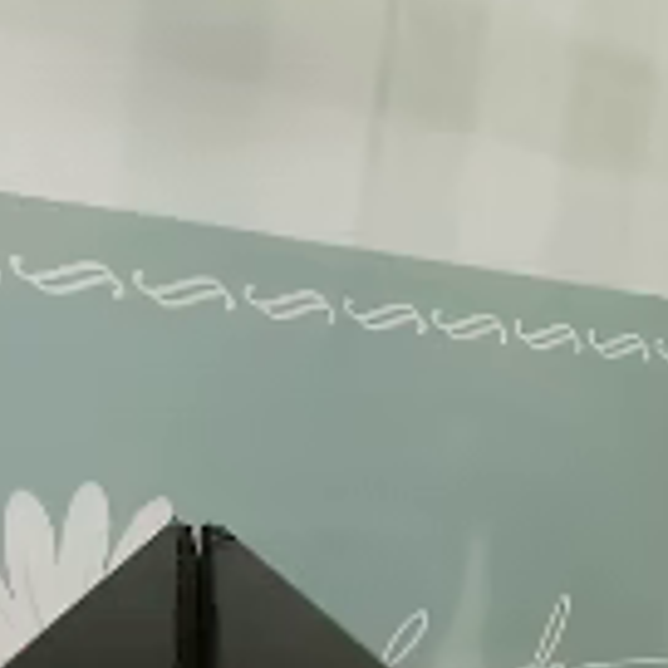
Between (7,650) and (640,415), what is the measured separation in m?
0.236

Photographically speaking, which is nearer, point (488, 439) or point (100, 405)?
point (100, 405)

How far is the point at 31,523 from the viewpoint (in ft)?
0.959

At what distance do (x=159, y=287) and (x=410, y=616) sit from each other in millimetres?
135

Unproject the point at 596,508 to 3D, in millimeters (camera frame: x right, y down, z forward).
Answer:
(90, 60, 413)

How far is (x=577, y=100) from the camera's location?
393 millimetres

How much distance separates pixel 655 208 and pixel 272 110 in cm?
15.7

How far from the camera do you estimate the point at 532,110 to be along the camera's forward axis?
0.382 meters

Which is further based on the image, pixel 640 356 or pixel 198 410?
pixel 640 356

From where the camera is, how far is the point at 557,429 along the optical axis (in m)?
0.400

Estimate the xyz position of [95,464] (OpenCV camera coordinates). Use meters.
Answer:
(-0.062, 0.034, 0.302)

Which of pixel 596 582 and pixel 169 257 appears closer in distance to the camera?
pixel 169 257

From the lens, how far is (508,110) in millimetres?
376

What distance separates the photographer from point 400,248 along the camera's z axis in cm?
35.6

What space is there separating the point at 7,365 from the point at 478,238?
6.17 inches

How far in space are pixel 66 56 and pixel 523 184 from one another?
15.7 centimetres

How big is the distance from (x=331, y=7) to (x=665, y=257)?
159 mm

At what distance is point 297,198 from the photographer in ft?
1.093

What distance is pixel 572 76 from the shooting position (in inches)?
15.38

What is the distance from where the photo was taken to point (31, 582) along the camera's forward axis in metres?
0.293

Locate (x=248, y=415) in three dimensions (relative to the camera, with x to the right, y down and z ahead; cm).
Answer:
(-2.4, 2.3, 32.9)
